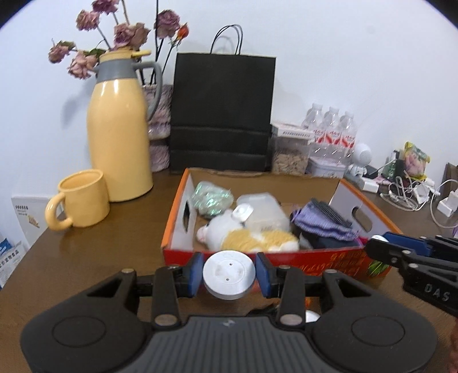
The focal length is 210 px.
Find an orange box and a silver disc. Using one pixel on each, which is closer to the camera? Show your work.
Orange box: at (286, 255), depth: about 20.7 cm
Silver disc: at (229, 274), depth: about 13.4 cm
Comparison: 13.4 < 20.7
Closer: silver disc
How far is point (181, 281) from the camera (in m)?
0.098
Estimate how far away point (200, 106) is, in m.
0.488
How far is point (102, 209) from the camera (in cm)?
34.6
